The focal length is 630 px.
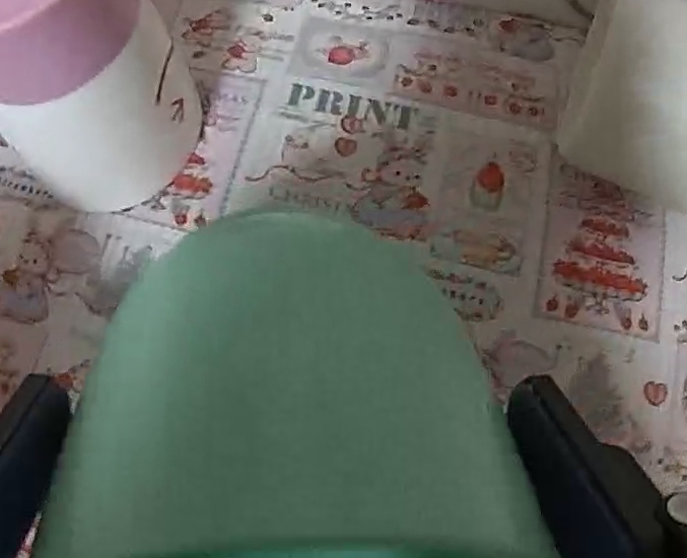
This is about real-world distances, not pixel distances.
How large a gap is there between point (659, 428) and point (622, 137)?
10.7 centimetres

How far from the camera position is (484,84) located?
0.247 meters

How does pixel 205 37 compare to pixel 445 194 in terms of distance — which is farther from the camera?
pixel 205 37

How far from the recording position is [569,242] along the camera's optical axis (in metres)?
0.227

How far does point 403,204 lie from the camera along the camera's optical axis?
9.13 inches

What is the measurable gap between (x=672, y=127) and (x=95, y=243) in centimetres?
21.2

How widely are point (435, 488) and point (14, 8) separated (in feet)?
0.489

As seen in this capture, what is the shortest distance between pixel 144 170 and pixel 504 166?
0.138 m

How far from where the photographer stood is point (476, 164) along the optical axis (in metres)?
0.236

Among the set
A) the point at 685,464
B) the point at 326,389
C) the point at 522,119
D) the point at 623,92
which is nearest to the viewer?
the point at 326,389

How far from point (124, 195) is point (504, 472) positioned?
18.0cm

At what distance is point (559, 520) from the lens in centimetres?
9.1

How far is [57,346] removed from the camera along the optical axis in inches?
8.47

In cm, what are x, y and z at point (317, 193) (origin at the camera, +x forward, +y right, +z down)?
(23.3, -1.0, -3.2)

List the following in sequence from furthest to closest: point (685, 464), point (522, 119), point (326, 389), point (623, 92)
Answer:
1. point (522, 119)
2. point (685, 464)
3. point (623, 92)
4. point (326, 389)

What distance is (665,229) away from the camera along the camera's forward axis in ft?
0.751

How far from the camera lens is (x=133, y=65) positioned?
17.8 cm

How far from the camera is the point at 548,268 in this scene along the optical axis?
225 millimetres

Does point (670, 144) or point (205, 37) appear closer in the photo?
point (670, 144)

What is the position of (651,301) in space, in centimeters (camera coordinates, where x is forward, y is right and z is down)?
(22.1, 12.0, 1.1)

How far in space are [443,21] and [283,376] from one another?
0.218 metres

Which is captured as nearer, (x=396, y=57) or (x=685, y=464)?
(x=685, y=464)

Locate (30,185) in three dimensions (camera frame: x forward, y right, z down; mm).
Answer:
(234, -130, -37)
